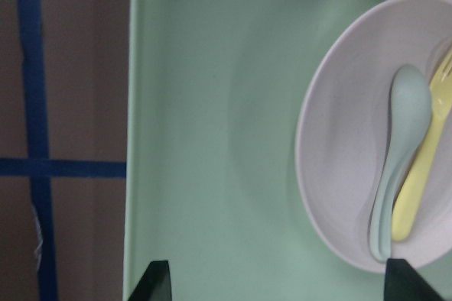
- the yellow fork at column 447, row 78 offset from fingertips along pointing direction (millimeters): 140
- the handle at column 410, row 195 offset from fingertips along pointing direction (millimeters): 126
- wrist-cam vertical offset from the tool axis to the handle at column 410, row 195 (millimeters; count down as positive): -3
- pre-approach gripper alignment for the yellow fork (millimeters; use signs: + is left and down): (-136, -92)
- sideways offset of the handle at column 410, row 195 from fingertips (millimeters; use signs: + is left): -110
